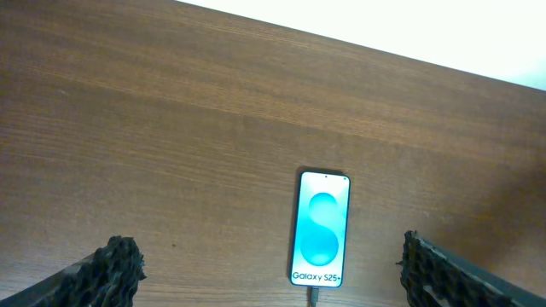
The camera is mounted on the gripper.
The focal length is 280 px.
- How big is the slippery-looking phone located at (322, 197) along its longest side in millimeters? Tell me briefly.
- Roughly 158 mm at its longest.
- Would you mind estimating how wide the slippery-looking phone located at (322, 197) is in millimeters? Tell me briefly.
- Approximately 74 mm.
